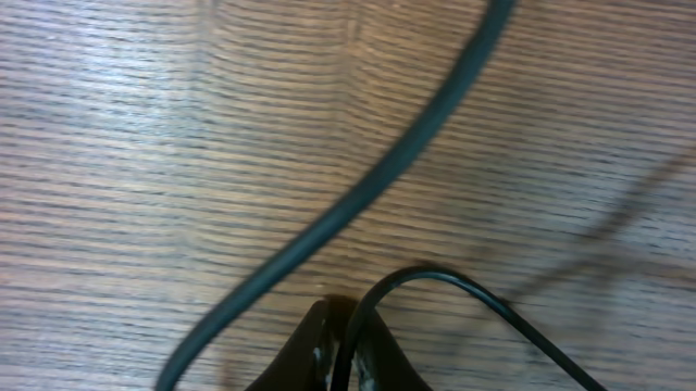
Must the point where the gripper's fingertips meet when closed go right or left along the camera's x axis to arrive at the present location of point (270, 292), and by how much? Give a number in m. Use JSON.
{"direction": "left", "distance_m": 0.021}

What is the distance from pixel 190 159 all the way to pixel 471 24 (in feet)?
0.267

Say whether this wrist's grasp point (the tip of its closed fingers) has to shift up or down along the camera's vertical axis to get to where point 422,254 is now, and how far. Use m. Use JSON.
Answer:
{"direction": "up", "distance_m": 0.018}

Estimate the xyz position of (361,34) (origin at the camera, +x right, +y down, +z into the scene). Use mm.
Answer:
(3, -42, 91)

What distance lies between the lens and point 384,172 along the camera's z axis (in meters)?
0.095

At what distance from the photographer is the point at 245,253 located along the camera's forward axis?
0.316ft

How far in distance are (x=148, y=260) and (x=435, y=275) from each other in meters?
0.079

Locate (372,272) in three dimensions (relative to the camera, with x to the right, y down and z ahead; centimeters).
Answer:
(0.7, 2.1, 9.8)

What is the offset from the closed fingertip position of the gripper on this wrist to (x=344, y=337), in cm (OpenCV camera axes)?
(0.0, 0.5, 0.2)

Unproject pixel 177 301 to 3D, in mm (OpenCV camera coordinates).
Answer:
(-47, 29, 97)

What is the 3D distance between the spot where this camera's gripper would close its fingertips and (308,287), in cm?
1.4

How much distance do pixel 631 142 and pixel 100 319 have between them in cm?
15.5

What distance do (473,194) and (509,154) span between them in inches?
0.57

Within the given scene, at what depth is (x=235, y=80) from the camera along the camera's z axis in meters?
0.091

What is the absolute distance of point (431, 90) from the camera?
0.093 meters

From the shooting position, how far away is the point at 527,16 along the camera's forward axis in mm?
91

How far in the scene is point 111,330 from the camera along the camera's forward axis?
0.320ft

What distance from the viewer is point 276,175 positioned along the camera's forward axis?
0.094 m

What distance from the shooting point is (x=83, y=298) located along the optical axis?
96 millimetres

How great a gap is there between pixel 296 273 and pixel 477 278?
0.051 meters

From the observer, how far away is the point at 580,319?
0.334ft
